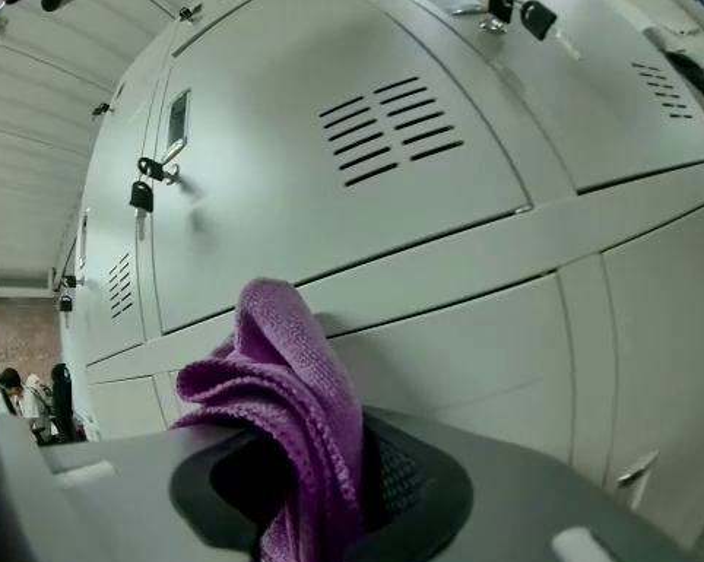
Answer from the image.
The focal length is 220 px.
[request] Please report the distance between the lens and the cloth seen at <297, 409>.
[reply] 6.6 cm
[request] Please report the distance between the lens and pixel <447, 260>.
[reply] 10.0 cm
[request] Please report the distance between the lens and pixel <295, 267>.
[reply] 11.8 cm
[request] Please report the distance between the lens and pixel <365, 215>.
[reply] 11.1 cm
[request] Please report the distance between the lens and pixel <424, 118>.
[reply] 10.8 cm
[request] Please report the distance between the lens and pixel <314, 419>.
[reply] 6.5 cm
